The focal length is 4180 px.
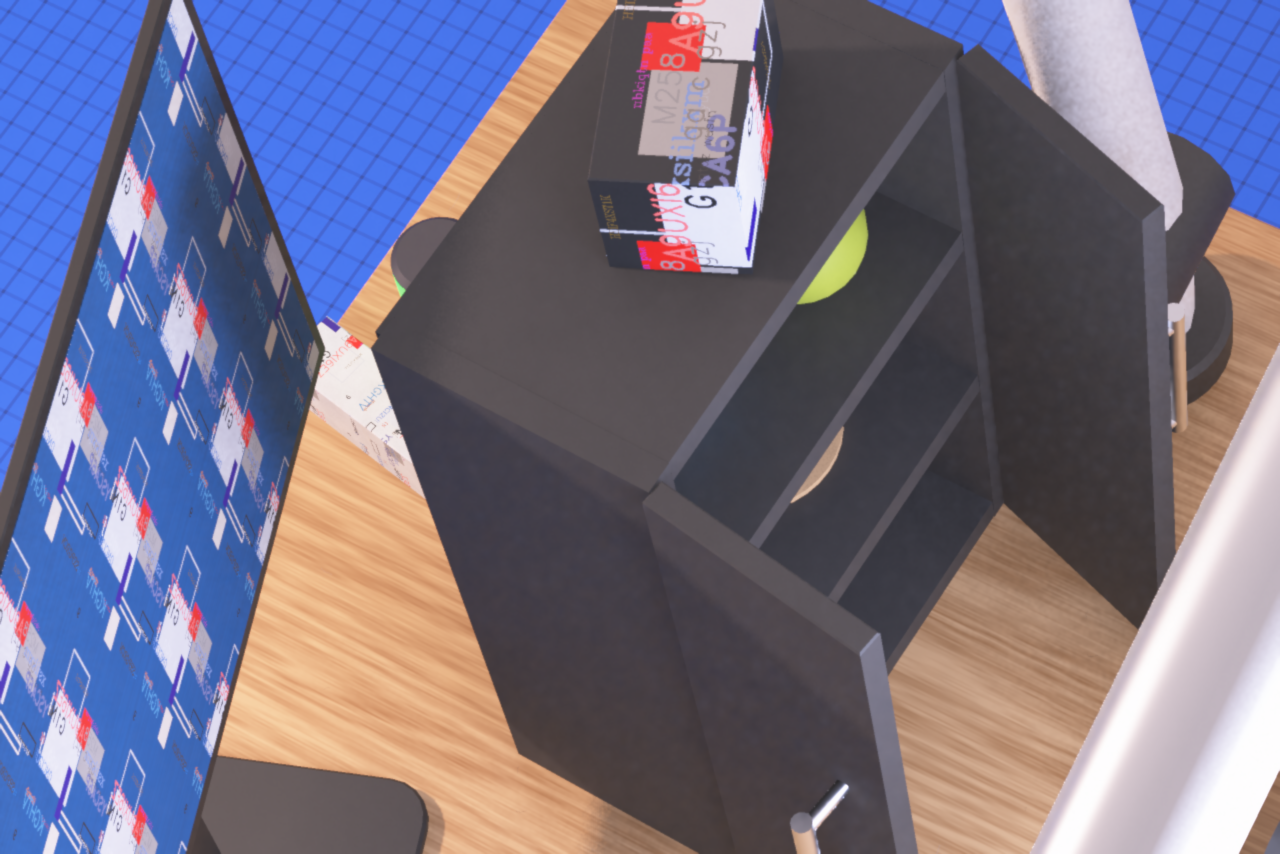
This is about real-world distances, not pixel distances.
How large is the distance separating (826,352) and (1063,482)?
0.24 m

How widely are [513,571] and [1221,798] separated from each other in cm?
58.0

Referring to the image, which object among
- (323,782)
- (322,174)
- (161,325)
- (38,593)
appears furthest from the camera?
(322,174)

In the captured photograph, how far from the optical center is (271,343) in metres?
2.20

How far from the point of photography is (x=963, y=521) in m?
2.35

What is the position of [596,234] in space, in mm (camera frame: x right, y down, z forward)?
(-20, -90, 1956)

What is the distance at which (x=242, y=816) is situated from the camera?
7.633 feet

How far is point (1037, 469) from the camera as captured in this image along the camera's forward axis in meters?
2.28

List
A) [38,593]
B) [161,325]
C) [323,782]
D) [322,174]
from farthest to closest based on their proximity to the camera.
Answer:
[322,174], [323,782], [161,325], [38,593]

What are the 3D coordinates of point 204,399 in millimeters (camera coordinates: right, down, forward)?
(-219, -14, 2098)

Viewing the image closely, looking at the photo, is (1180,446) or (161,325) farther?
(1180,446)

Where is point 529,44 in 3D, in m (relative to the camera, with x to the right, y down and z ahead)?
(-0.091, -0.314, 3.432)

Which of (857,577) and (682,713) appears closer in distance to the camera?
(682,713)

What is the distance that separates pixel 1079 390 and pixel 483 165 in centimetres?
52.2

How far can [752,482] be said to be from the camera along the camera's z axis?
6.717 feet

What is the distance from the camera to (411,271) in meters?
2.34

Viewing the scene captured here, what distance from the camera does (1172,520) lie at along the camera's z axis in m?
2.19

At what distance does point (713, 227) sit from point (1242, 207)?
4.727 feet

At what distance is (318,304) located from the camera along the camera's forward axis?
333.6 centimetres

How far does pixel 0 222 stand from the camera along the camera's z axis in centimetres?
341.3

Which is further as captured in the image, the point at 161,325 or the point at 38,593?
the point at 161,325

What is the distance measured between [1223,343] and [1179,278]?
0.11 meters

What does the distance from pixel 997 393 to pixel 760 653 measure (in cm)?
36.8
